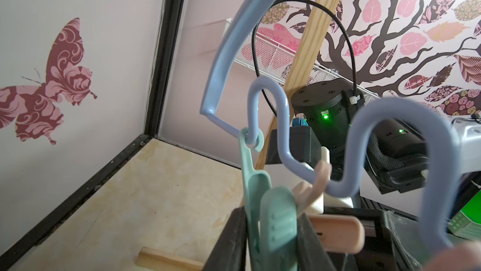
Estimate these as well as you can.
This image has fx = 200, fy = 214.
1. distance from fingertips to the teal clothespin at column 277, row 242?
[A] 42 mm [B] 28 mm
[B]
